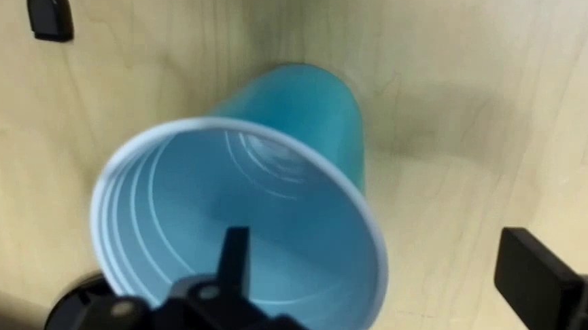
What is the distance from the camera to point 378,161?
0.861ft

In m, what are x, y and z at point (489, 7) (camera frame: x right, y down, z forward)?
(0.084, -0.068, 0.222)

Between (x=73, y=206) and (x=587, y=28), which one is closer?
(x=587, y=28)

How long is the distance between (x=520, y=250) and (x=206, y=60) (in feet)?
0.569

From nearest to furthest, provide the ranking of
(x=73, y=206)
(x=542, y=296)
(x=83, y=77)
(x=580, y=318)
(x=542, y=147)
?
(x=580, y=318)
(x=542, y=296)
(x=542, y=147)
(x=83, y=77)
(x=73, y=206)

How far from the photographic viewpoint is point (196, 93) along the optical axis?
26.3 centimetres

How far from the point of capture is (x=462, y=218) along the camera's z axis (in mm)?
269

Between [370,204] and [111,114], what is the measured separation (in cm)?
15.3

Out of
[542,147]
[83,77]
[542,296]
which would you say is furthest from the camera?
[83,77]

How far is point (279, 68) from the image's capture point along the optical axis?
24.1cm

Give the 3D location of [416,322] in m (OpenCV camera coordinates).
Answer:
(0.075, 0.097, 0.305)

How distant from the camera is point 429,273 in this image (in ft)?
0.945

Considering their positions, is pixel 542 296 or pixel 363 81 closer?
pixel 542 296

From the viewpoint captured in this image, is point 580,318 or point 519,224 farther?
point 519,224

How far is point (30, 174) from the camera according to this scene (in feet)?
1.010

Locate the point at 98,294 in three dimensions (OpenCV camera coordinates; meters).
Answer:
(-0.130, 0.086, 0.325)

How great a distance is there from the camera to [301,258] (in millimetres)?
204

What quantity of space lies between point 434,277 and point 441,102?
106mm

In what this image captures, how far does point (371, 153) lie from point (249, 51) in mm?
81

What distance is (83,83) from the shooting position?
0.273 m

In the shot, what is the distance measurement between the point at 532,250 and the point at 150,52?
201 mm

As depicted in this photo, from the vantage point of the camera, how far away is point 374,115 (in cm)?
25.2

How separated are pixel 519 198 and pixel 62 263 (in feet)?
0.952
